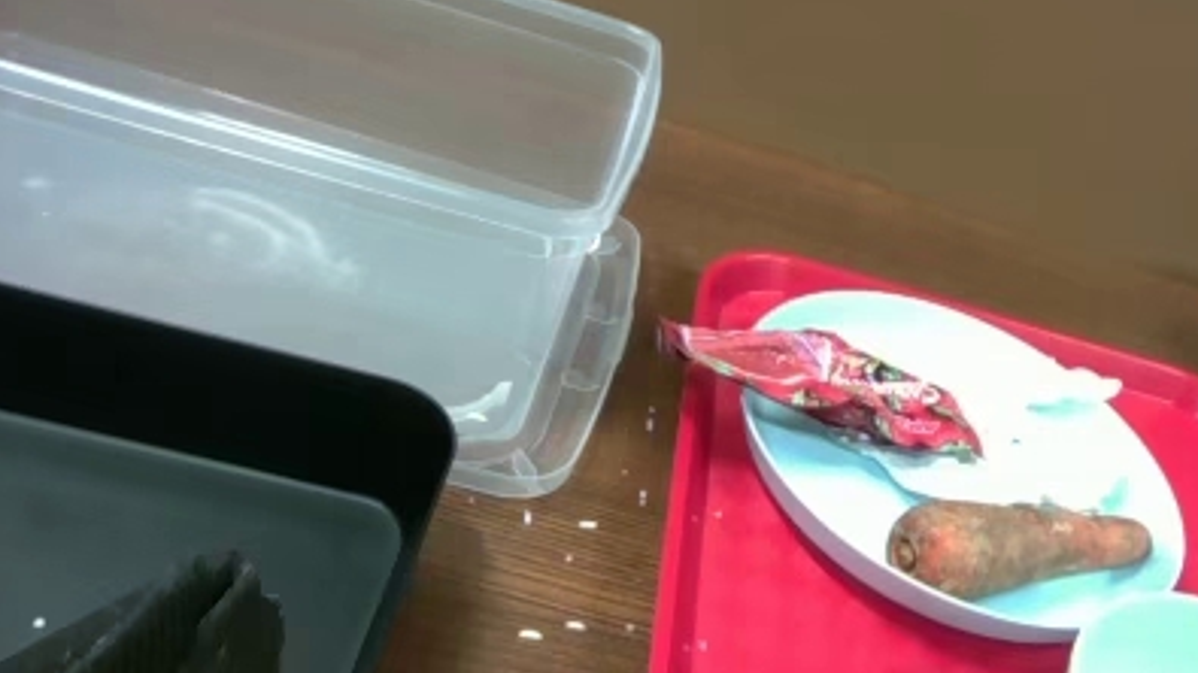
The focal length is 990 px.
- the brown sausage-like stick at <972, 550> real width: 2.6 centimeters
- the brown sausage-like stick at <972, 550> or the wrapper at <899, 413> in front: the brown sausage-like stick
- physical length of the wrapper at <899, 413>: 10.5 centimeters
